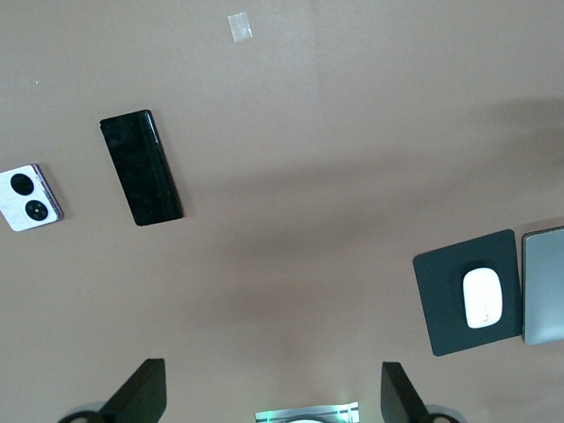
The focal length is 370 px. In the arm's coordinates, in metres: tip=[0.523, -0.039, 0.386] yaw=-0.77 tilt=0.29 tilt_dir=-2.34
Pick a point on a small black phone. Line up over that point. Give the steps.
Small black phone: pixel (131, 137)
Spot straight below the gripper: (289, 172)
Error right in the image ≈ -0.216 m
Error up in the image ≈ 0.057 m
Image right, in the arm's axes = (cos(yaw), sin(yaw)) = (cos(-0.77), sin(-0.77)) = (0.718, -0.696)
Image up, in the arm's axes = (-sin(yaw), cos(yaw)) = (0.696, 0.718)
Move = error right * image right + error up * image up = -0.216 * (0.718, -0.696) + 0.057 * (0.696, 0.718) = (-0.115, 0.191) m
Goal = tip + move = (0.523, -0.039) + (-0.115, 0.191) = (0.408, 0.152) m
Length of the move = sqrt((-0.115)^2 + 0.191^2) = 0.223 m
Lined up to begin with (within 0.02 m)? 0.223 >= 0.02, so no
